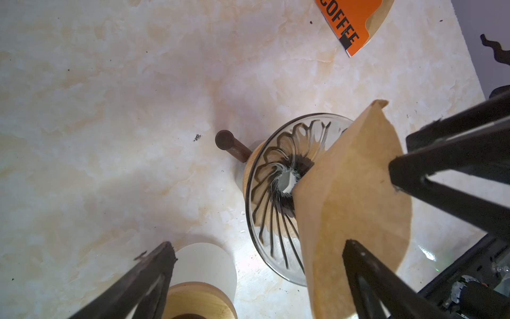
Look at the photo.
From the tips of the fingers, how far forward along the approach axis is the dripper @ (269, 154)? Measure in m. About 0.047 meters
Before approaching the dripper @ (269, 154), how far must I move horizontally and vertically to be lined up? Measure in m. 0.009 meters right / 0.031 meters up
